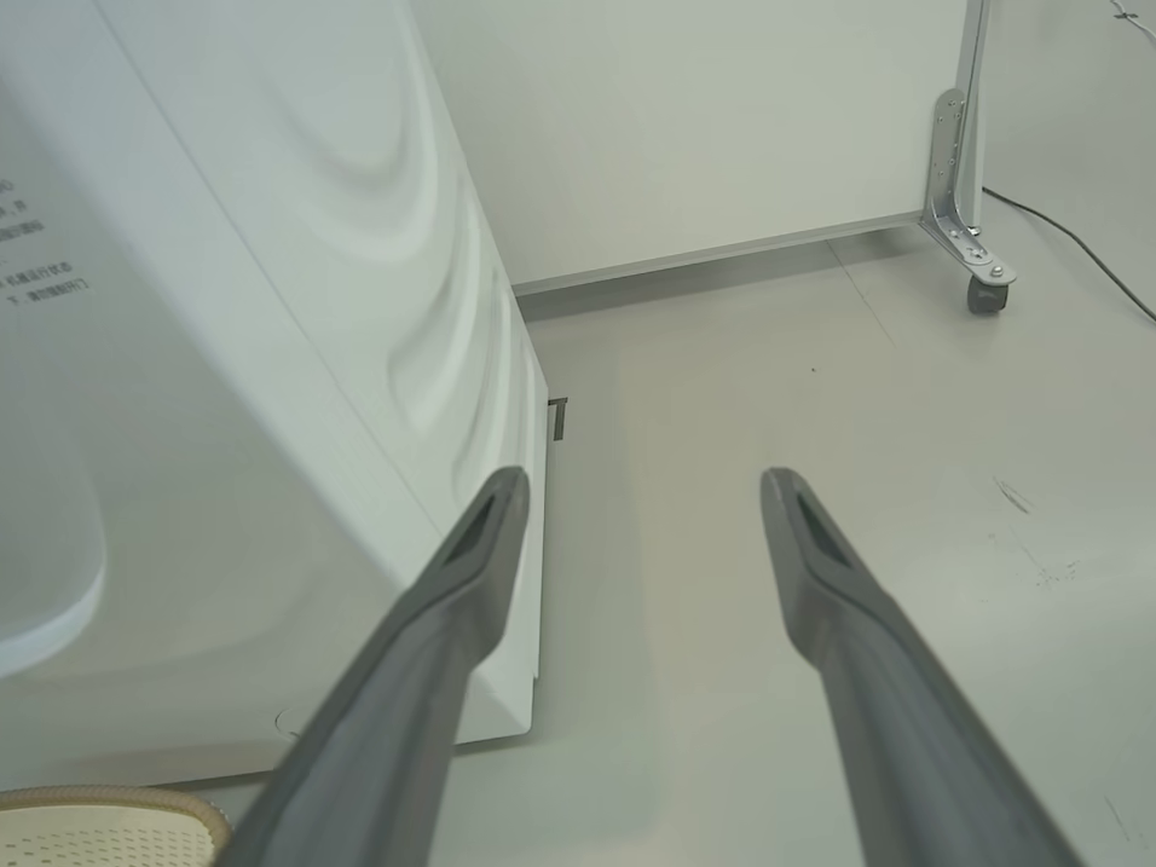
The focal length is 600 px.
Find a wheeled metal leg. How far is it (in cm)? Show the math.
Location: (946, 227)
Opposite edges: (933, 124), (986, 313)
Span in pixels = √((986 - 933)² + (313 - 124)²) = 196 px
Actual span ≈ 26.2 cm
Depth = focal length · actual span / span in pixels = 600 · 26.2 / 196 = 80.2 cm
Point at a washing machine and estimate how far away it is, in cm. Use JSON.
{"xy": [200, 385], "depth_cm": 21.9}
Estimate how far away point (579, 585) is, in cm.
61.6
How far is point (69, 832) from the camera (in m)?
0.405
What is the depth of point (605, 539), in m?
0.655
